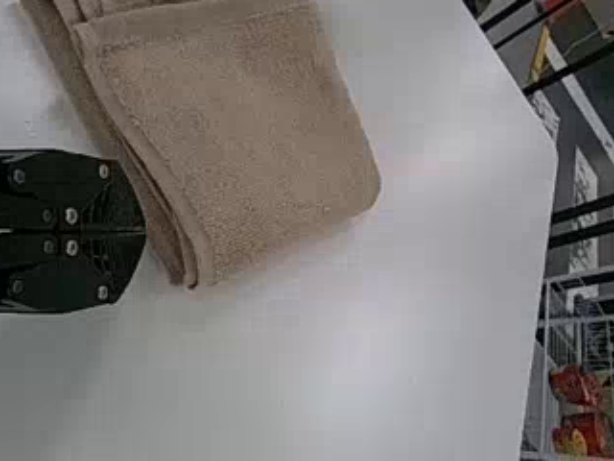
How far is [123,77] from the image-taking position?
216 mm

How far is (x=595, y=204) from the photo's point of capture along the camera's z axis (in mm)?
1815

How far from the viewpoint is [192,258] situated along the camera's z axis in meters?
0.215

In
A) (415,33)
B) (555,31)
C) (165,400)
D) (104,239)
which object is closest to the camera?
(104,239)

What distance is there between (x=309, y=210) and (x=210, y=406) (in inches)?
5.14

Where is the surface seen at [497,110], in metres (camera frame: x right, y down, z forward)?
(0.282, -0.178, 0.631)

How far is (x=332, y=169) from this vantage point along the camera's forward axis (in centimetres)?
29.6

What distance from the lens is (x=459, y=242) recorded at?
435 mm

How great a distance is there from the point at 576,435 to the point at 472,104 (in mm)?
1194

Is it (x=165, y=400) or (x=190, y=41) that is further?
(x=190, y=41)

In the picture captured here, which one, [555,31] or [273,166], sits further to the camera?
[555,31]

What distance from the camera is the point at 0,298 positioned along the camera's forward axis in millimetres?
117

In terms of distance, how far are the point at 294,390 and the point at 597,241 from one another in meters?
4.170

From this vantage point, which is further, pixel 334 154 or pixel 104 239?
pixel 334 154

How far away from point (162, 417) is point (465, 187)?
15.88 inches

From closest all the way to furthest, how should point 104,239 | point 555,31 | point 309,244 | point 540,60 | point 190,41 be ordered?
point 104,239 → point 190,41 → point 309,244 → point 540,60 → point 555,31

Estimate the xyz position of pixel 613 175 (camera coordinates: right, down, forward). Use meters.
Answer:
(3.280, -0.589, 4.621)

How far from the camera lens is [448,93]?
53.4cm

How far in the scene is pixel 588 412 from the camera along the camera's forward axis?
1328 millimetres

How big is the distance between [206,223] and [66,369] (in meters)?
0.094

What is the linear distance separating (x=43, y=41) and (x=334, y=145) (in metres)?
0.189

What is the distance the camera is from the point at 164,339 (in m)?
0.212

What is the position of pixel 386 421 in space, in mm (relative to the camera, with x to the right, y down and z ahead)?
(55, 134, 295)
